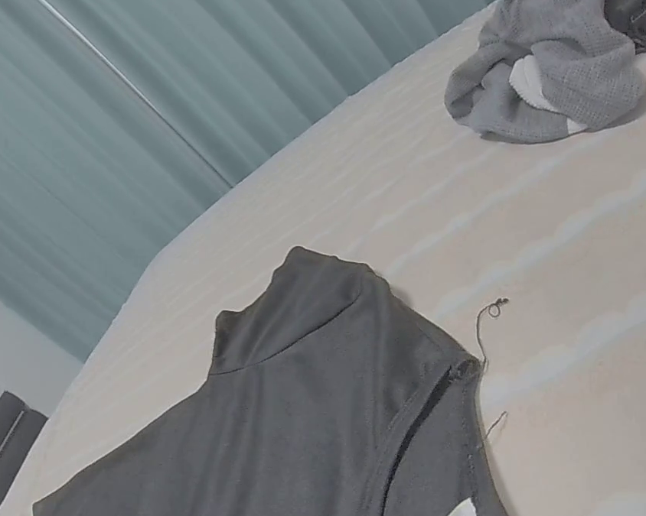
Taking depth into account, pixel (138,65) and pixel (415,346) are 64 in apart.
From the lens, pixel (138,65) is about 56 in away.
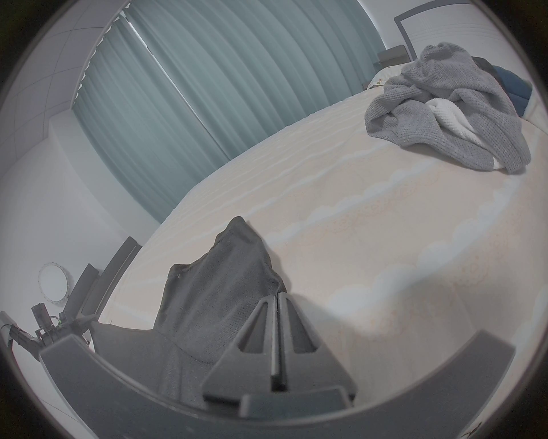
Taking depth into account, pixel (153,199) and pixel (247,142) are 61 in apart.
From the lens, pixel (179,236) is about 14 in away.
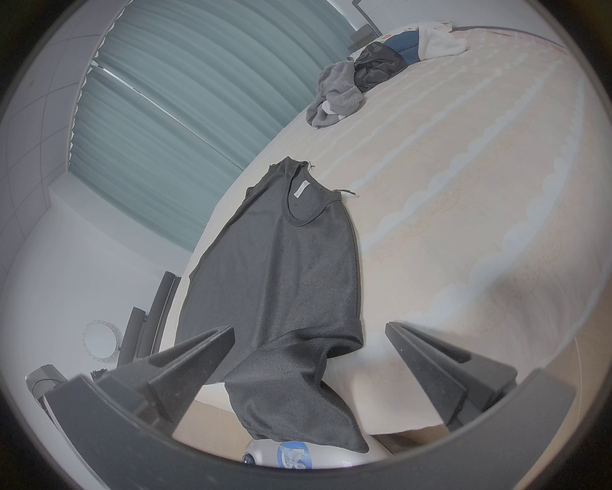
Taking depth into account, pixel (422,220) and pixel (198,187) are 82 in apart.
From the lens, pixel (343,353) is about 4 in away.
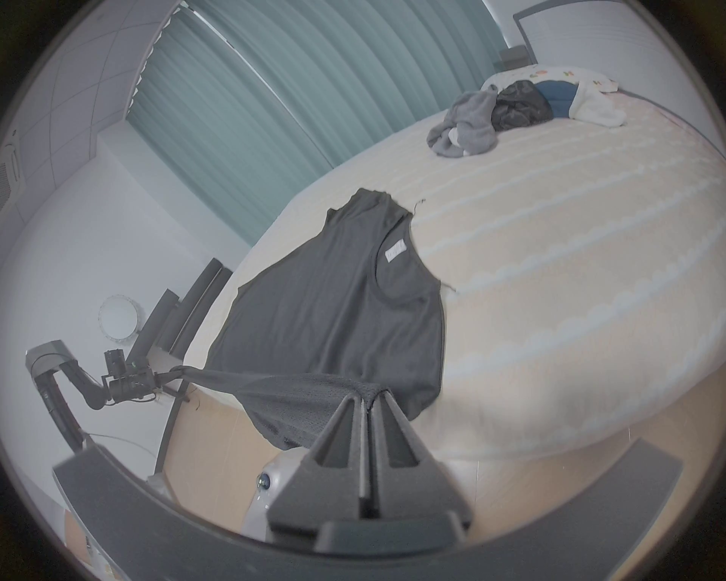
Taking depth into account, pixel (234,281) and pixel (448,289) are 37 in apart.
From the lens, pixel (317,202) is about 31 in away.
